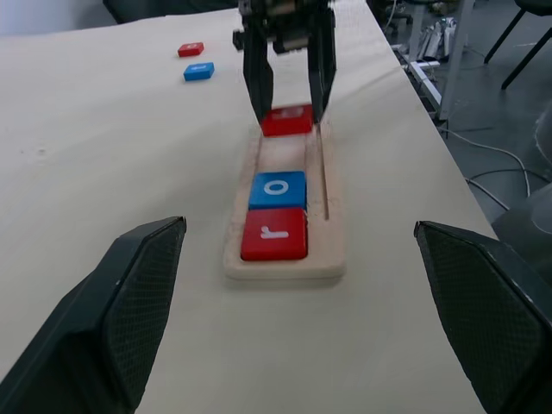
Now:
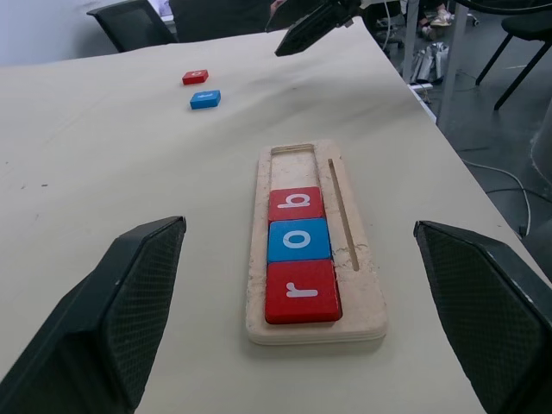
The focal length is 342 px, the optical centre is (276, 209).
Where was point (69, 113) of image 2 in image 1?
[69, 82]
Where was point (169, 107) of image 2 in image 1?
[165, 77]
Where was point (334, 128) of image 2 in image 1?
hidden
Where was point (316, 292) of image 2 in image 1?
[287, 234]
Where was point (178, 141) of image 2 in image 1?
[172, 109]
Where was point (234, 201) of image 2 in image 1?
[221, 163]
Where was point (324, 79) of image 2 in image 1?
hidden
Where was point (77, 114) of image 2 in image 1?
[76, 83]
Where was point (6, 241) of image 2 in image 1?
[10, 198]
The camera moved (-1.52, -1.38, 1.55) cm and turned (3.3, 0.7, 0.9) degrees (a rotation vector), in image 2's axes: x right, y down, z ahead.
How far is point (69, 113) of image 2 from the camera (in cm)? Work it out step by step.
Match in image 1: (69, 82)
Lens distortion: small
Corrected for the turn = (69, 82) rotated by (-3.3, -0.7, -0.9) degrees = (65, 106)
Parallax in y = 106 - 113 = -7 px, too small to triangulate
Estimated depth: about 45.3 cm
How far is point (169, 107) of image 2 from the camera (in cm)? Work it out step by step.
Match in image 1: (165, 77)
Lens distortion: small
Corrected for the turn = (165, 77) rotated by (-3.3, -0.7, -0.9) degrees = (161, 100)
Parallax in x = 161 - 169 = -8 px, too small to triangulate
Estimated depth: about 41.2 cm
